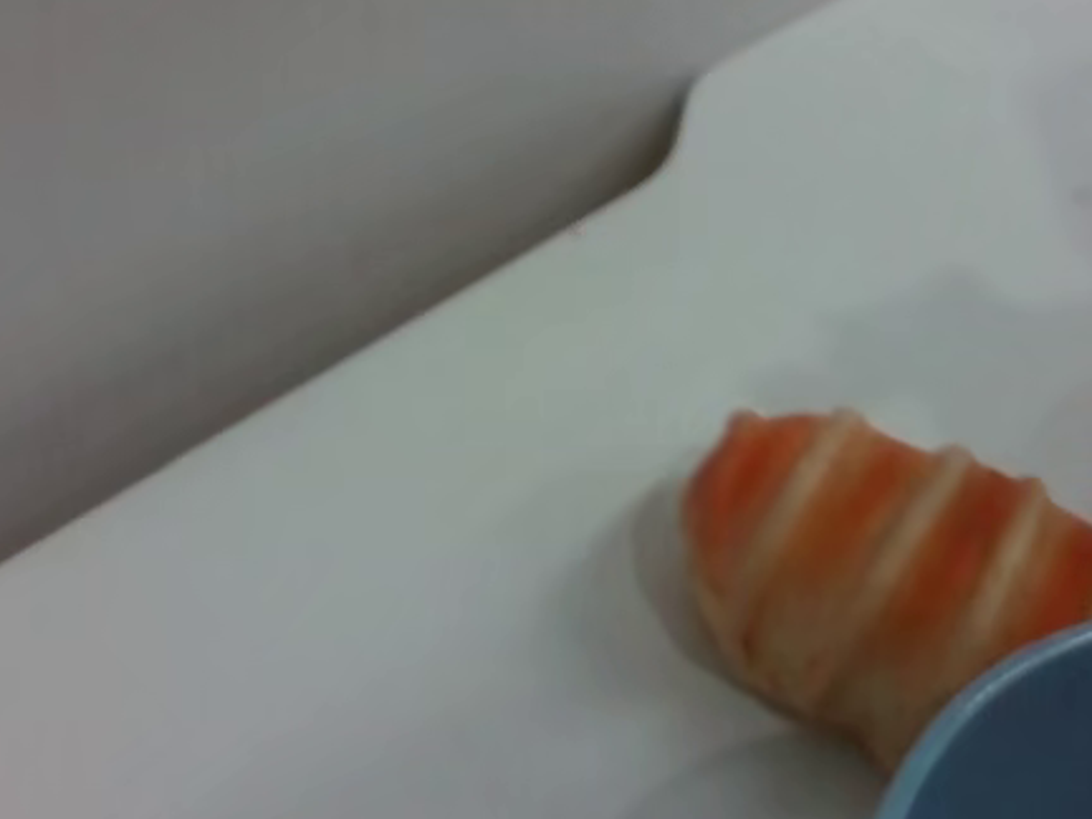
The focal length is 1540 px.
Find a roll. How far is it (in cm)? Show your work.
Pixel: (893, 559)
Edge pixels: (862, 746), (997, 469)
Size in the image = √((997 - 862)² + (746 - 469)²) = 308 px
Actual size ≈ 5.6 cm
Distance from the camera = focal length · actual size / size in the image = 1540 · 5.6 / 308 = 28.0 cm
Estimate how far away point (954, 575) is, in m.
0.272
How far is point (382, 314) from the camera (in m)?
0.390
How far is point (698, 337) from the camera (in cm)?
36.0
